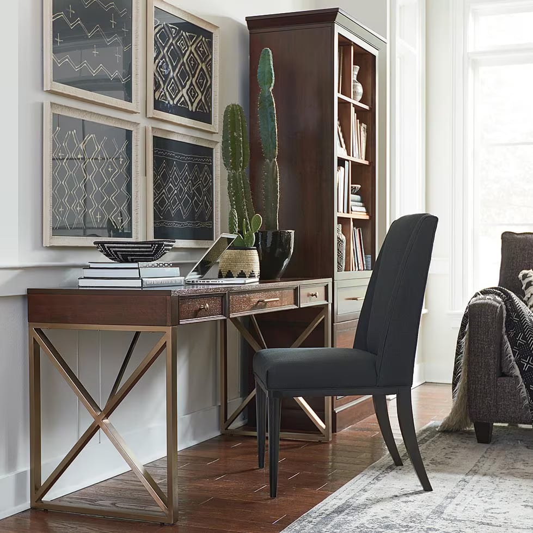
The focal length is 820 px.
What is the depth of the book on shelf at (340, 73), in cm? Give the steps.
Opposite edges: (340, 47), (340, 93)
Physical span ≈ 24.1 cm
Apparent span = 93 - 47 = 46 px
Distance from the camera = focal length · physical span / apparent span = 820 · 24.1 / 46 = 429.6 cm
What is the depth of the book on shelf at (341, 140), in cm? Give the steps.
Opposite edges: (337, 120), (346, 155)
Physical span ≈ 18.6 cm
Apparent span = √((346 - 337)² + (155 - 120)²) = 36 px
Distance from the camera = focal length · physical span / apparent span = 820 · 18.6 / 36 = 423.7 cm
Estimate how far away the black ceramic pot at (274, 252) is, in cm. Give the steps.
Opposite edges: (274, 230), (274, 280)
Physical span ≈ 22.8 cm
Apparent span = 280 - 230 = 50 px
Distance from the camera = focal length · physical span / apparent span = 820 · 22.8 / 50 = 373.9 cm
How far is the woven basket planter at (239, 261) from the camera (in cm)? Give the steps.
Opposite edges: (218, 263), (259, 263)
Physical span ≈ 16.9 cm
Apparent span = 259 - 218 = 41 px
Distance from the camera = focal length · physical span / apparent span = 820 · 16.9 / 41 = 338.0 cm
